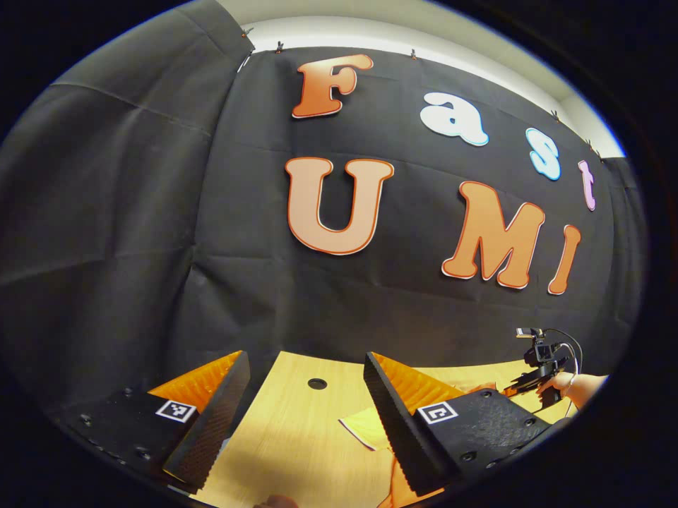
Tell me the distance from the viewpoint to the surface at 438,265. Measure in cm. approx. 61.9 centimeters
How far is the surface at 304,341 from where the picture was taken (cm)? approx. 72.8 centimeters
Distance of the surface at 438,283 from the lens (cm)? approx. 62.8 centimeters
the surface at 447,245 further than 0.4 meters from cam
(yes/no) yes
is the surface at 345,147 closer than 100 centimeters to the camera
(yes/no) yes
